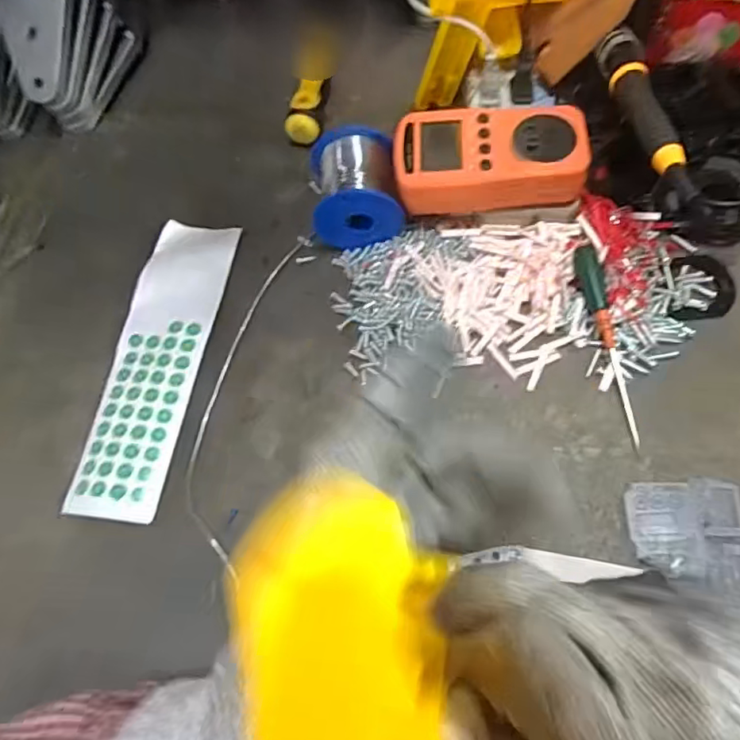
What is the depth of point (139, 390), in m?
0.375
